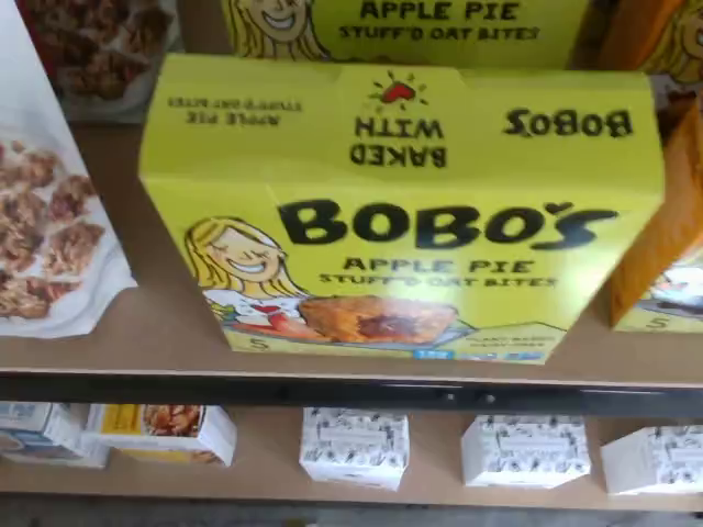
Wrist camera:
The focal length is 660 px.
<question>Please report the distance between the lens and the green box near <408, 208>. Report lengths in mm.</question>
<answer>Roughly 201 millimetres.</answer>
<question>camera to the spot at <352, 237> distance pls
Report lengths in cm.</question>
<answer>Roughly 21.7 centimetres.</answer>
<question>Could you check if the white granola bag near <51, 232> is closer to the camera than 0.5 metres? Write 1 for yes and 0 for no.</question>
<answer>1</answer>
